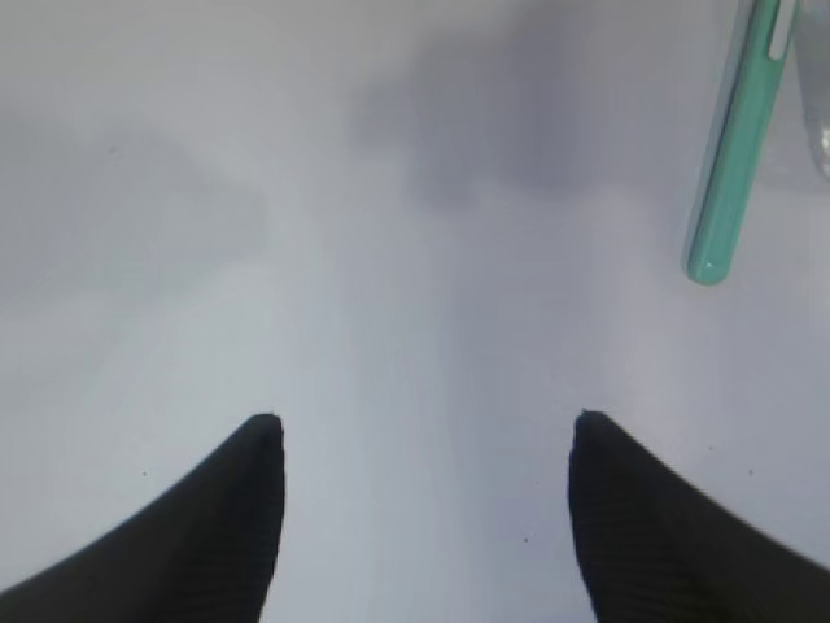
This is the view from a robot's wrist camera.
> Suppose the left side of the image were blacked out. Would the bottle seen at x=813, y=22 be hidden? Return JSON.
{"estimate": "no"}
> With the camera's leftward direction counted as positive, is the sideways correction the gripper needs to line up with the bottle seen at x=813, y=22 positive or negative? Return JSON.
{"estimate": "negative"}
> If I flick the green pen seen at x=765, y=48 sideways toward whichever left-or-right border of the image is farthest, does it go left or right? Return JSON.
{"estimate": "left"}
